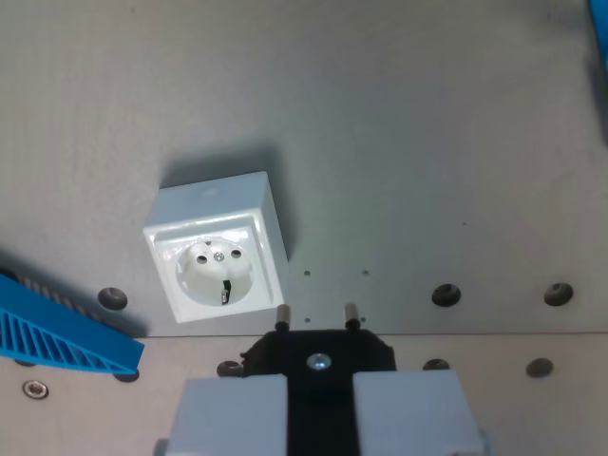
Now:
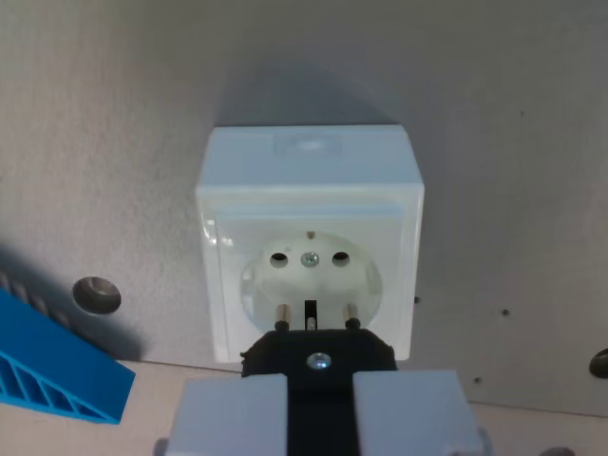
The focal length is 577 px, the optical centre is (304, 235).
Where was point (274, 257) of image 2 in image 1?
[199, 258]
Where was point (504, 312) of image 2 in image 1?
[365, 272]
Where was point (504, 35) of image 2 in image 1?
[307, 114]
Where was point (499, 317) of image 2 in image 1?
[361, 276]
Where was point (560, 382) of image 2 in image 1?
[416, 313]
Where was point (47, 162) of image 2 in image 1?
[70, 224]
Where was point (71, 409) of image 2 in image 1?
[105, 367]
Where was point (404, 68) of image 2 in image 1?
[256, 141]
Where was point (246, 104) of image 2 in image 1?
[173, 174]
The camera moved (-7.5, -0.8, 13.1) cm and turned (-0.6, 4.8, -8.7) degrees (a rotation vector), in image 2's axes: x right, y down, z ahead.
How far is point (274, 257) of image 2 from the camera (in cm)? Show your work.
Same point in image 1: (199, 258)
Lens distortion: small
Corrected for the turn = (199, 258) rotated by (0.6, -4.8, 8.7) degrees = (147, 232)
Disparity in x = 147 - 274 = -127 px
Pixels from centre = 147 - 304 = -157 px
Depth = (focal length * move right - pixels from centre * move ahead) / disparity = (577 * (-7.5) - (-157) * 13.1) / (-127) = (-4327.5 - (-2056.7)) / (-127) = -2270.8 / (-127) = 17.9 cm
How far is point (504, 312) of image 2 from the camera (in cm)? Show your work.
Same point in image 1: (365, 272)
Lens distortion: small
Corrected for the turn = (365, 272) rotated by (0.6, -4.8, 8.7) degrees = (311, 271)
Disparity in x = 311 - 504 = -193 px
Pixels from centre = 311 - 304 = 7 px
Depth = (focal length * move right - pixels from centre * move ahead) / disparity = (577 * (-7.5) - 7 * 13.1) / (-193) = (-4327.5 - 91.7) / (-193) = -4419.2 / (-193) = 22.9 cm
